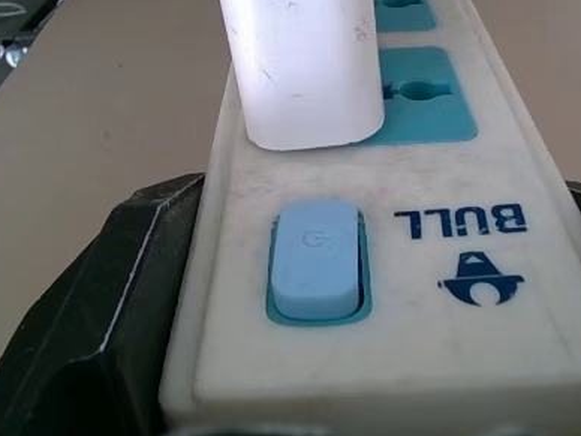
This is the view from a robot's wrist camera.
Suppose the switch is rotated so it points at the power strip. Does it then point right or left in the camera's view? Right.
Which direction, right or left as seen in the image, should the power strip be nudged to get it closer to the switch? Left.
